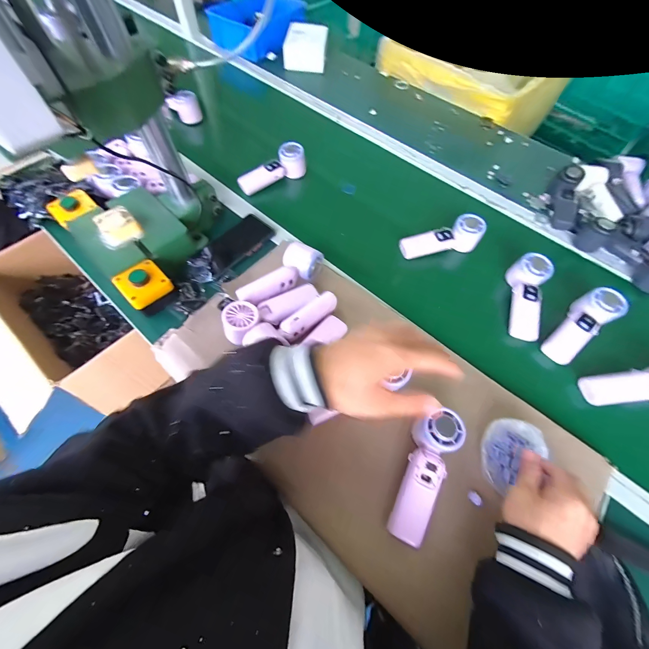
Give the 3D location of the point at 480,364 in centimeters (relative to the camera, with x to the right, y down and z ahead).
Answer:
(35.0, 8.9, 62.6)

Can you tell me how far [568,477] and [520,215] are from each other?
56.9cm

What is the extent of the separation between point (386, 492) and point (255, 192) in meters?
0.644

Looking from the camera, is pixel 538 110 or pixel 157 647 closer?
pixel 157 647

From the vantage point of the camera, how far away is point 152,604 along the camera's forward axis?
6.48 inches

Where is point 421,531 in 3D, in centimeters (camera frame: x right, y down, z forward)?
(11.9, 25.4, 34.4)

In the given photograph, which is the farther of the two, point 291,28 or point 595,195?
point 291,28

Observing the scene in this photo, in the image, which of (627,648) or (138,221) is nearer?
(627,648)

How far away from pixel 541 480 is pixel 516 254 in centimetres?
45.7

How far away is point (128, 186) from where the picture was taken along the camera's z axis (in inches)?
21.61

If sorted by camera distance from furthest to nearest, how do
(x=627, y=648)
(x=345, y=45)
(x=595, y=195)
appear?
(x=345, y=45)
(x=595, y=195)
(x=627, y=648)

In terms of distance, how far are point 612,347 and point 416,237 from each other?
533 mm

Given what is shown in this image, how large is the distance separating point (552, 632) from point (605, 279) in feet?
2.143

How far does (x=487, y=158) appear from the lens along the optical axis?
0.736m

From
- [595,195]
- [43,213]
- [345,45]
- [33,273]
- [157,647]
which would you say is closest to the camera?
[157,647]

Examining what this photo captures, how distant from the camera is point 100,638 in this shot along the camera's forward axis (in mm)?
142

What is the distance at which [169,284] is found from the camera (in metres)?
0.469

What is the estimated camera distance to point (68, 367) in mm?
685

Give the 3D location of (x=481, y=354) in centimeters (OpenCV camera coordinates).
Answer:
(34.5, 6.6, 61.6)

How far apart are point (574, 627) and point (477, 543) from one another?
9.2 cm

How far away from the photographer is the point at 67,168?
1.219ft

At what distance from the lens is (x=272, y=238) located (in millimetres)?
569

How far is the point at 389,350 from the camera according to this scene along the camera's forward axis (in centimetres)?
27.3
